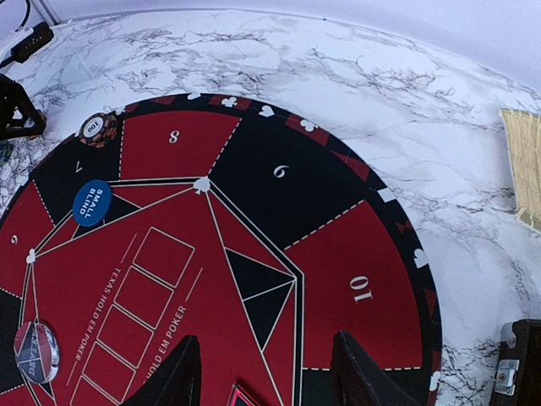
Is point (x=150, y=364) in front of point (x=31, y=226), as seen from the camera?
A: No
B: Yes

B

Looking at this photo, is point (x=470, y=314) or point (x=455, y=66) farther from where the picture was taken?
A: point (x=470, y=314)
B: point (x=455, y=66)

B

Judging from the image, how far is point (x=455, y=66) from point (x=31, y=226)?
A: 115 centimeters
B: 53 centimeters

B

